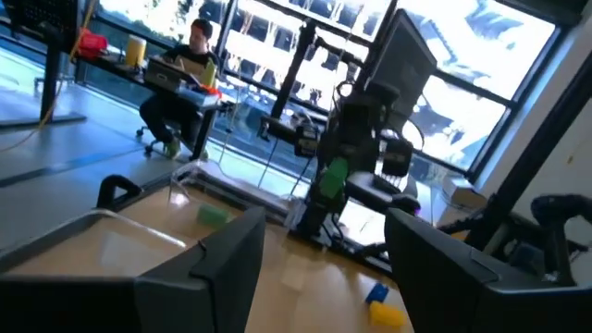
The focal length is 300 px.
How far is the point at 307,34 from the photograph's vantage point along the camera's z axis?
1.191m

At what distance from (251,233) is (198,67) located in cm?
265.1

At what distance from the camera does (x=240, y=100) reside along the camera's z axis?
3446mm

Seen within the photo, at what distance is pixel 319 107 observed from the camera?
326.7 cm

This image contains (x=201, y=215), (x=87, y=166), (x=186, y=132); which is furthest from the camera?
(x=186, y=132)

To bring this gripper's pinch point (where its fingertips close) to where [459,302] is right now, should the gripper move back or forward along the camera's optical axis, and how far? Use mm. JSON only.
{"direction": "back", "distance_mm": 46}

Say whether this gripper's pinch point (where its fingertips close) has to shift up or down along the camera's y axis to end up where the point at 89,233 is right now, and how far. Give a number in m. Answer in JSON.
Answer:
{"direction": "down", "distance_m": 0.089}

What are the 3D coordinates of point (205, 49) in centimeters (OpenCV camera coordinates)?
(-80.3, -103.6, 257.1)

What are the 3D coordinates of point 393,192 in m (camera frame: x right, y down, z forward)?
(0.381, 0.094, 1.201)

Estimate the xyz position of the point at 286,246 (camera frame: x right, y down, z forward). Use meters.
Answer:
(-0.029, 0.181, 0.704)

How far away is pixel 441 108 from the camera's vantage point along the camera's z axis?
3.331 meters

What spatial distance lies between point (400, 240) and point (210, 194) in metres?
0.732

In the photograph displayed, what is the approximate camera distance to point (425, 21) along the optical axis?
121.82 inches

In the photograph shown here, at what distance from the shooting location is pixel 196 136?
2.554 meters

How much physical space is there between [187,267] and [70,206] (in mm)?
2193

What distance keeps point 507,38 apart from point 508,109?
0.723m

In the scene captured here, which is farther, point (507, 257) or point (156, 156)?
point (507, 257)

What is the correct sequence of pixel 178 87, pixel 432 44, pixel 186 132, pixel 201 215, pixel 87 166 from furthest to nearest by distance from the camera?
pixel 432 44, pixel 186 132, pixel 87 166, pixel 178 87, pixel 201 215

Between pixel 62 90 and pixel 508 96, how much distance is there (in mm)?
4906

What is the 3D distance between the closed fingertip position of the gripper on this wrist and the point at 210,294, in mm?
59

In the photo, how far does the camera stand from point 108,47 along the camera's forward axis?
7.691ft

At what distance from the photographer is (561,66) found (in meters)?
2.738

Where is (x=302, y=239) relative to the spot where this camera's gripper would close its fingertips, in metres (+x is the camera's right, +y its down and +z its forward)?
(0.000, 0.157, 0.647)

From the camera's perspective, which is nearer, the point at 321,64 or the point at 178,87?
the point at 178,87

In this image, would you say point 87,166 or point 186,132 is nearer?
point 87,166

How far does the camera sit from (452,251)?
0.234ft

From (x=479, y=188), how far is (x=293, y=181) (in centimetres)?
201.6
